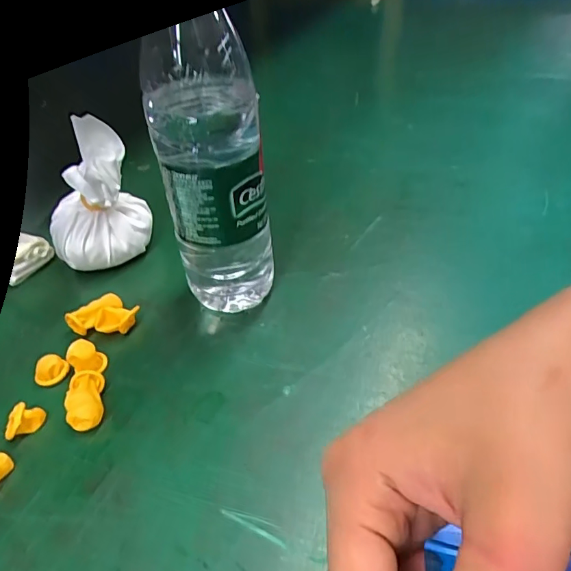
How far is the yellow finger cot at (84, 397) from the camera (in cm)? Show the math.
Edges: (85, 370), (83, 432)
Physical size: about 3.7 cm
Size in the image = sqrt((85 - 83)^2 + (432 - 370)^2) = 62 px
Focal length: about 480 px
Depth = focal length * physical size / size in the image = 480 * 3.7 / 62 = 28.6 cm
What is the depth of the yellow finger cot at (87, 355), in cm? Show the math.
Edges: (65, 359), (108, 359)
Physical size: about 2.8 cm
Size in the image = 108 - 65 = 43 px
Depth = focal length * physical size / size in the image = 480 * 2.8 / 43 = 31.3 cm
